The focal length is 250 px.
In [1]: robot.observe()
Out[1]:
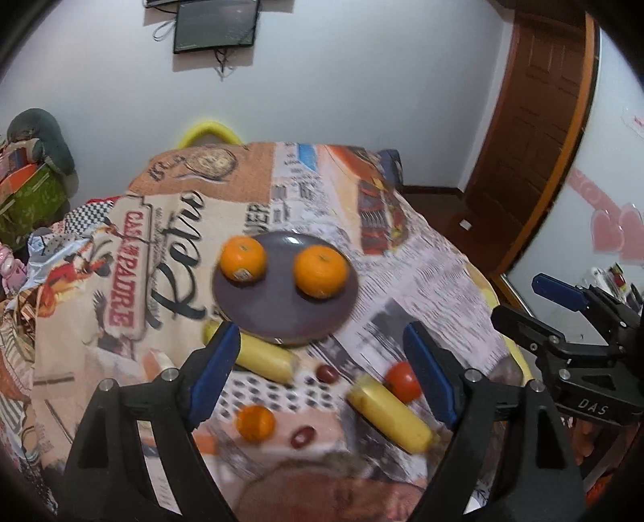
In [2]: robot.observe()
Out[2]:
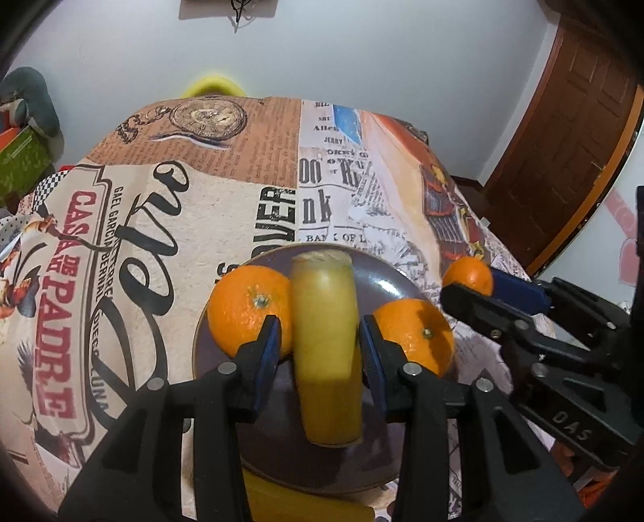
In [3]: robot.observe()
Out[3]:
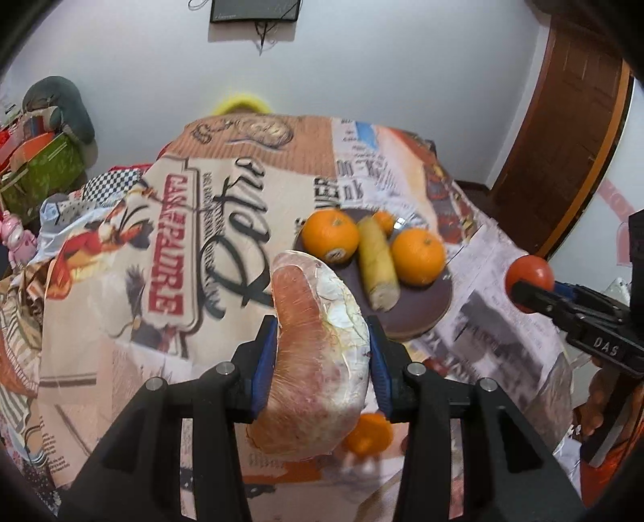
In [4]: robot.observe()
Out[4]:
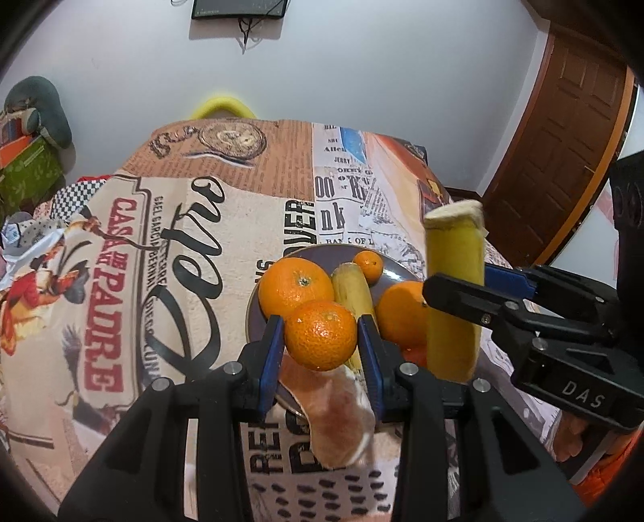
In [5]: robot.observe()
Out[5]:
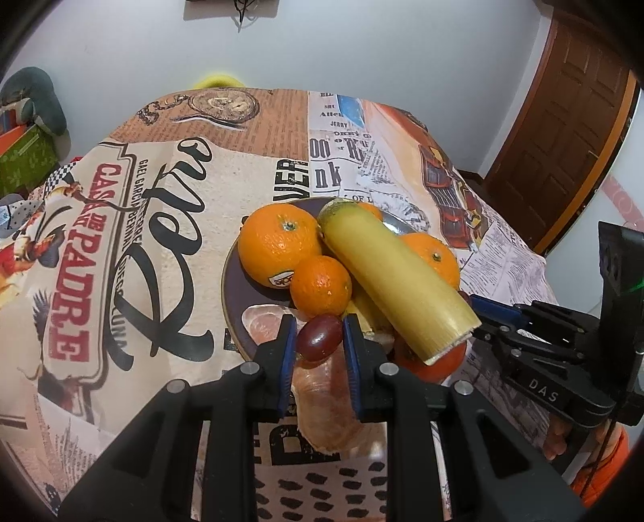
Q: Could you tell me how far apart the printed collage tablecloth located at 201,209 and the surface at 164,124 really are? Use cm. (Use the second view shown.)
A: 18.6
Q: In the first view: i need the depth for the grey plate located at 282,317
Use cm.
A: 29.1
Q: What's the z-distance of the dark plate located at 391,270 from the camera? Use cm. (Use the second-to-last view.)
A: 26.7
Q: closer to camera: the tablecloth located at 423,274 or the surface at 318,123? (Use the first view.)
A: tablecloth located at 423,274
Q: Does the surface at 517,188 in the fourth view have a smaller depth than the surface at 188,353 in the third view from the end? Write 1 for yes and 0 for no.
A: 0
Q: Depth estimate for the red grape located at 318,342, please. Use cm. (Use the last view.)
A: 10.8
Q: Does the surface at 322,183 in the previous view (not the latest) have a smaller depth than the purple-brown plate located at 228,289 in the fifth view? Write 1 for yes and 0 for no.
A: 0
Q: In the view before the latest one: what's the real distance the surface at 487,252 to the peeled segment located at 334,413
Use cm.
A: 36.2
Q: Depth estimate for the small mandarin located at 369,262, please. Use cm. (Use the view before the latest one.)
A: 24.7
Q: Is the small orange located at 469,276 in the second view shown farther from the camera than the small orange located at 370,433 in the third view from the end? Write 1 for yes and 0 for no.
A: 0
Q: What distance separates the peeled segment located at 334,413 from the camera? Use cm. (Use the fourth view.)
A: 13.9
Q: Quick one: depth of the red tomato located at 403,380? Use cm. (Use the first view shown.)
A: 22.0
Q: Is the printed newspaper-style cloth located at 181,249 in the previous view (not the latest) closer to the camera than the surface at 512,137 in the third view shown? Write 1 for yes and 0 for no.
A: 1
